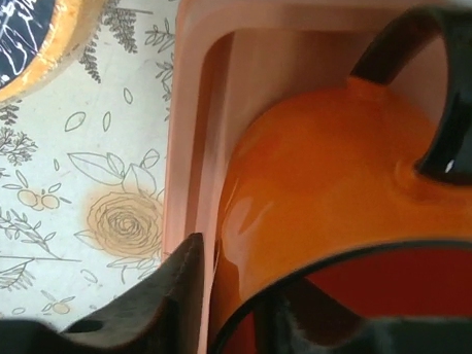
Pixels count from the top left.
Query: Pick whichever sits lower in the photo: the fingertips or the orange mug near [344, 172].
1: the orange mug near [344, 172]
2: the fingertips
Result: 2
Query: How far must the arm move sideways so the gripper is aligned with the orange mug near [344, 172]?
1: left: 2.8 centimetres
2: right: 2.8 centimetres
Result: 2
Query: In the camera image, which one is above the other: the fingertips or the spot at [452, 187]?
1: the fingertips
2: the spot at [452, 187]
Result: 2
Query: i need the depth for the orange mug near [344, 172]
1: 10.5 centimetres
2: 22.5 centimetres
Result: 1
